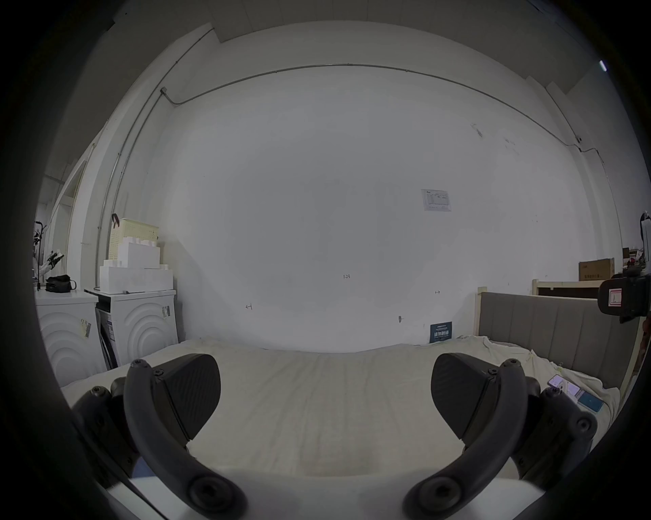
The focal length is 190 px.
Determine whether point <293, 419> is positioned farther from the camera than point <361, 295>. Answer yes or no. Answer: No
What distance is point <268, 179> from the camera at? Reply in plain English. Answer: That's 126.3 centimeters.
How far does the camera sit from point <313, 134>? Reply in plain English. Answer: 127.3 centimeters.
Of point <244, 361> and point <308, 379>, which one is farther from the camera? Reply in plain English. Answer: That's point <244, 361>.
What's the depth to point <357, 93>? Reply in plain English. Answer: I'd say 129.0 centimeters.
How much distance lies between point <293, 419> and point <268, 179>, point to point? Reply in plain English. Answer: 138.2 centimeters
